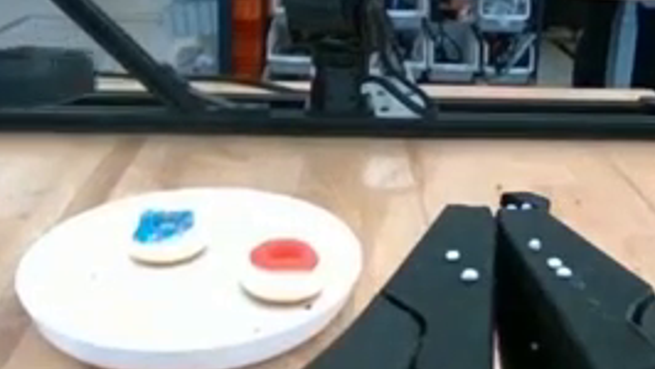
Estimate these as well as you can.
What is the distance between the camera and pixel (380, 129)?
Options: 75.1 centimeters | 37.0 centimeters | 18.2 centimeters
75.1 centimeters
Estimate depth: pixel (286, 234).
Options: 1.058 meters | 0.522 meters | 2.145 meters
0.522 meters
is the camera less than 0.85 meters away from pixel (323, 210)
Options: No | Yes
Yes
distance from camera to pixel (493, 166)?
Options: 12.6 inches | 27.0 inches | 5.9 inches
27.0 inches
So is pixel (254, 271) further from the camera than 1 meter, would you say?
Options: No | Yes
No
